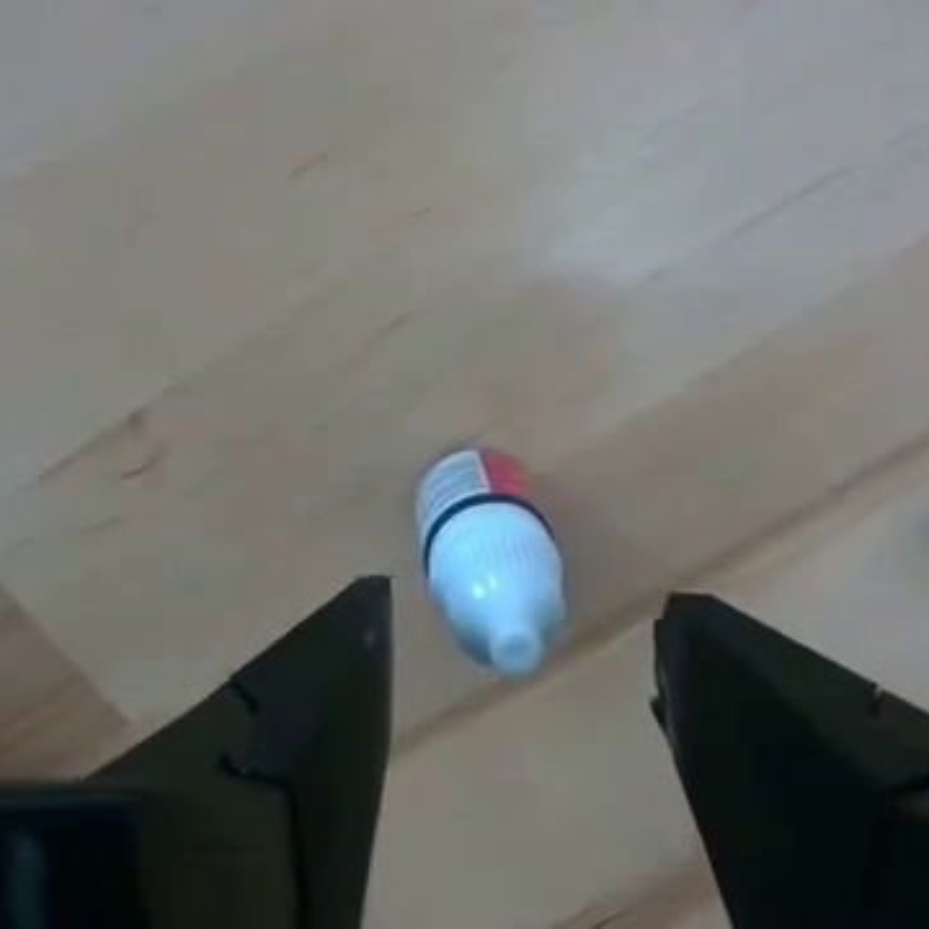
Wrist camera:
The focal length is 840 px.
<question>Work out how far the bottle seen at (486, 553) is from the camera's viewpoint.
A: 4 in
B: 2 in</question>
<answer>A</answer>
